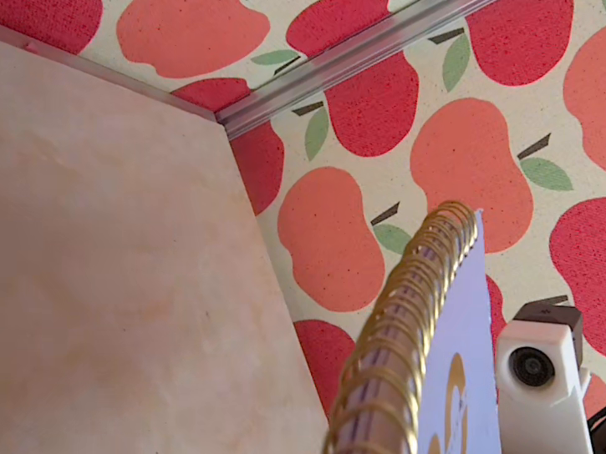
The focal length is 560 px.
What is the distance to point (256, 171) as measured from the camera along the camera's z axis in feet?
2.658

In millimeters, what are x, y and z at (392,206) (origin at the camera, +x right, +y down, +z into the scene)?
(122, -24, 739)

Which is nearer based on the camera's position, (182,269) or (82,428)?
(82,428)

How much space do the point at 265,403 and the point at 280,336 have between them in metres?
0.105

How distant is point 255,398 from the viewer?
547 mm

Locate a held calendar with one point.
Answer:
(455, 378)

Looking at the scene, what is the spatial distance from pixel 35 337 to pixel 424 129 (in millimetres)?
527

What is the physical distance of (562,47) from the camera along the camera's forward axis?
2.200ft

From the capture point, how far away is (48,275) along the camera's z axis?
0.376m

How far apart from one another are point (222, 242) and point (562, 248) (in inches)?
16.06

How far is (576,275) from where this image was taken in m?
0.656

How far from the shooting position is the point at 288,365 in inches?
25.27

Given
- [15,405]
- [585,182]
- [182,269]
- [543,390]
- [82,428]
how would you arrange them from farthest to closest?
[585,182], [182,269], [82,428], [15,405], [543,390]

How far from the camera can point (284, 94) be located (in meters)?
0.770

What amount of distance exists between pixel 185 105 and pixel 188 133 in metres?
0.083

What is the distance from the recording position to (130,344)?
42.0 centimetres

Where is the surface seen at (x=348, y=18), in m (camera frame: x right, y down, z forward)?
(0.060, -0.235, 0.694)

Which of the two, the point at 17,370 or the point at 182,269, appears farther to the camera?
the point at 182,269
